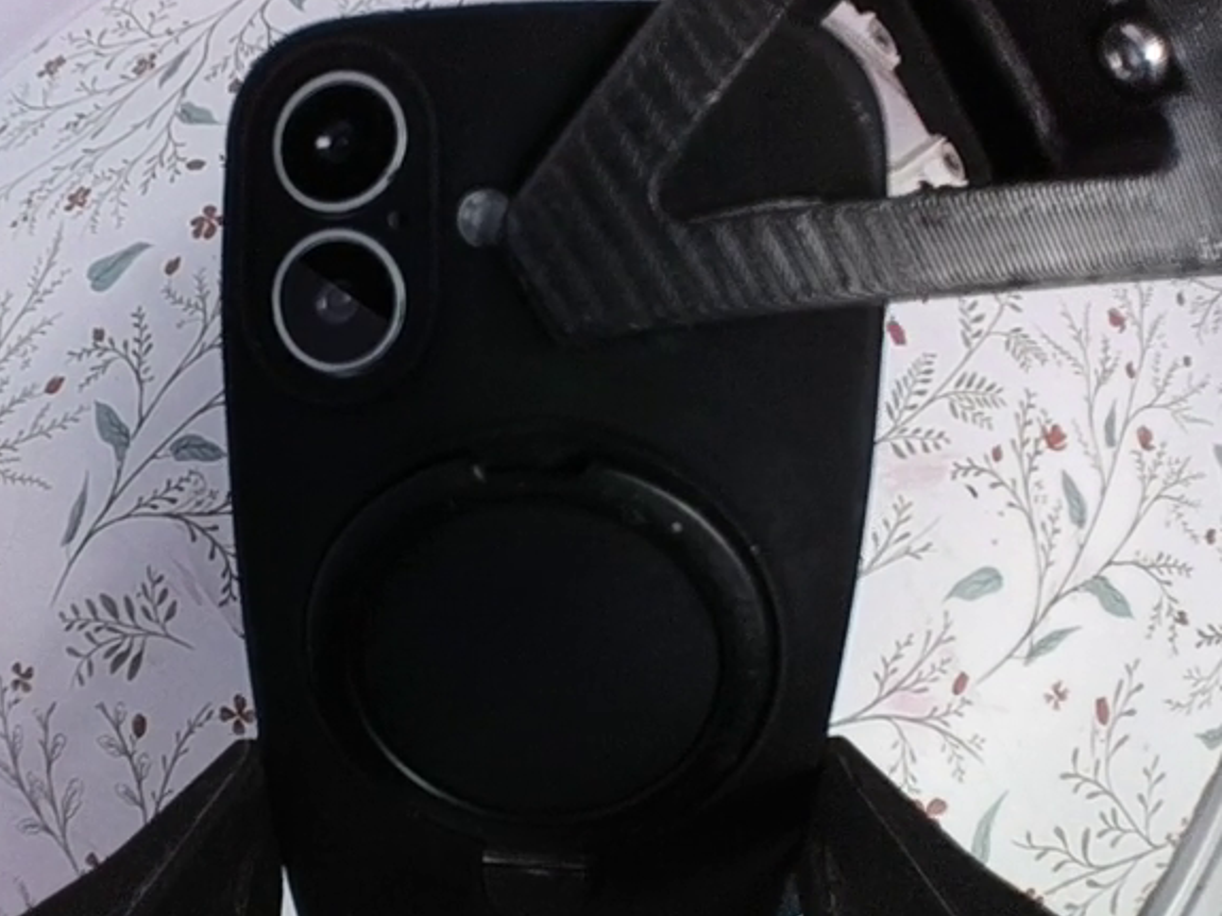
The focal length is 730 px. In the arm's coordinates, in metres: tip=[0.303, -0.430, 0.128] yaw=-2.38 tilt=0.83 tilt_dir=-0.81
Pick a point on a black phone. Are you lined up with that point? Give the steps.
Black phone: at (549, 570)
Where the gripper would land if lowered straight down: (538, 784)
Error right in the image ≈ 0.001 m
Error up in the image ≈ 0.028 m
Image right, in the arm's axes = (cos(yaw), sin(yaw)) = (cos(-2.38), sin(-2.38)) = (-0.724, -0.690)
Image up, in the arm's axes = (-sin(yaw), cos(yaw)) = (0.690, -0.724)
Move = error right × image right + error up × image up = 0.001 × (-0.724, -0.690) + 0.028 × (0.690, -0.724) = (0.019, -0.021) m
Goal = tip + move = (0.303, -0.430) + (0.019, -0.021) = (0.322, -0.451) m
Length of the move = √(0.019² + (-0.021)²) = 0.028 m
Lined up (within 0.02 m)? 0.028 ≥ 0.02, so no
